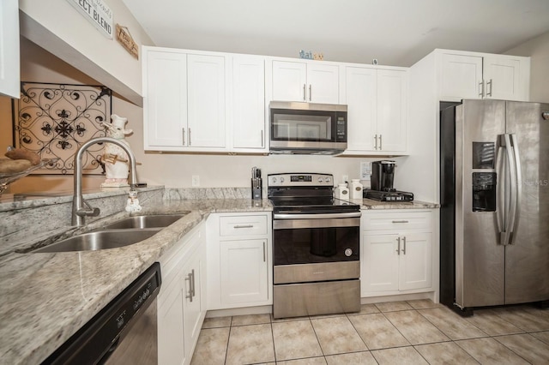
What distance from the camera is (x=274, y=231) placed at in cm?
170

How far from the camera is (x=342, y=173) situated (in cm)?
248

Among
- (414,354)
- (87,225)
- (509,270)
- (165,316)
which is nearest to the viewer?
(165,316)

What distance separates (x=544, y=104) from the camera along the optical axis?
1.74 metres

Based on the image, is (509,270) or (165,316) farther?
(509,270)

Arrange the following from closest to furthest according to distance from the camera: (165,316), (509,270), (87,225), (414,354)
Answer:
1. (165,316)
2. (87,225)
3. (414,354)
4. (509,270)

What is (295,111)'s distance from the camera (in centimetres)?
194

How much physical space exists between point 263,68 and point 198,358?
7.90 ft

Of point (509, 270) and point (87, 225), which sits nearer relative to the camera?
point (87, 225)

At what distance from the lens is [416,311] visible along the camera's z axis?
183 cm

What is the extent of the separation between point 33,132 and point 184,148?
57.3 inches

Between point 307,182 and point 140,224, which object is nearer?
point 140,224

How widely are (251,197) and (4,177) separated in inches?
66.8

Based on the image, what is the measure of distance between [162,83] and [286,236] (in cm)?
180

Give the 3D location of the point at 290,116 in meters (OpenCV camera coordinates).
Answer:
(0.15, -0.62, 1.94)

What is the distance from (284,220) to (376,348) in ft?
3.57

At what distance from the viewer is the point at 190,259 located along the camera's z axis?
1246 millimetres

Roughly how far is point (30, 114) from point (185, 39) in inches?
64.5

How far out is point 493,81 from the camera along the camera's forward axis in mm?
2029

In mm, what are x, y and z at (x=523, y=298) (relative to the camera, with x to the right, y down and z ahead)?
(2134, 995, 1758)

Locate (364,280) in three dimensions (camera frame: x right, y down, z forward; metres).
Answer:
(0.83, 0.90, 1.88)

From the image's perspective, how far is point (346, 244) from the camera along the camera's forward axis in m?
1.77

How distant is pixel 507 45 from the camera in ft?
7.42
